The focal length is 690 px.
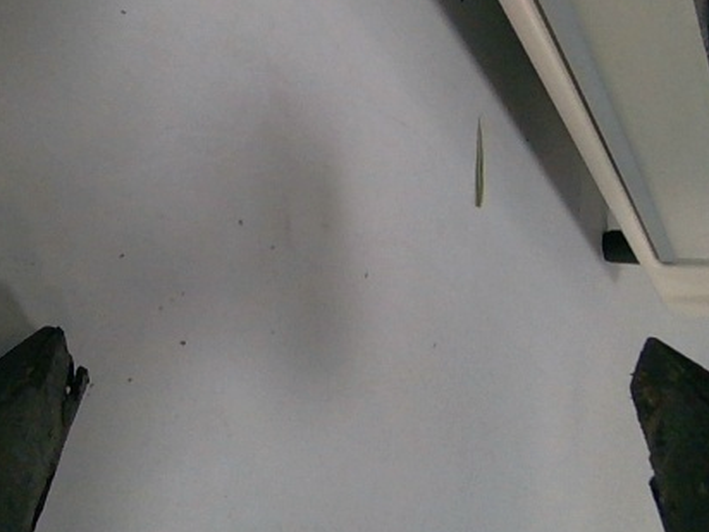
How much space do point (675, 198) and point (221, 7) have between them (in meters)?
0.194

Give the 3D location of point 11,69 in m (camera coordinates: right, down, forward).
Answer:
(-0.049, -0.028, 0.093)

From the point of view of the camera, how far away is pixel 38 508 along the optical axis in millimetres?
88

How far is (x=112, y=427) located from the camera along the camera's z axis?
0.357ft

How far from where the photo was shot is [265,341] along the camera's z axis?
14.2 centimetres

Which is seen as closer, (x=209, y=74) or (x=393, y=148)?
(x=209, y=74)

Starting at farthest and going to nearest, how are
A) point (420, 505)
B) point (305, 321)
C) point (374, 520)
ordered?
point (420, 505)
point (374, 520)
point (305, 321)

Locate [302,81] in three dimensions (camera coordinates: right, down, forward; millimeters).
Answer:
(-12, -42, 153)

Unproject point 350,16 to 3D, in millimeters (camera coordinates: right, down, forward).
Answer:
(-1, -62, 170)

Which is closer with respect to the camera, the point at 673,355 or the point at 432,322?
the point at 673,355

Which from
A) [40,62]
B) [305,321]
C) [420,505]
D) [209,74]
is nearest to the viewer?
[40,62]

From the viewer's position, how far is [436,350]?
0.209 m

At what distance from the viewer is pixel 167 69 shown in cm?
11.8

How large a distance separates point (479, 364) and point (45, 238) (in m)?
0.168

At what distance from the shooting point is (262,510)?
14.2cm

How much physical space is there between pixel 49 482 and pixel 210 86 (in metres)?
0.075

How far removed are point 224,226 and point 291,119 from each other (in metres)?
0.033

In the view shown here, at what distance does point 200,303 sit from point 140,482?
3.3 centimetres

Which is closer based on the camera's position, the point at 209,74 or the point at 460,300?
the point at 209,74

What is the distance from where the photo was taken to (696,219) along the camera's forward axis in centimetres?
27.1

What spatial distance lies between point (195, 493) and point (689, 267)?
0.250 meters

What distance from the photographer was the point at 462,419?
0.738ft

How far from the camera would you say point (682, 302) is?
0.340 metres
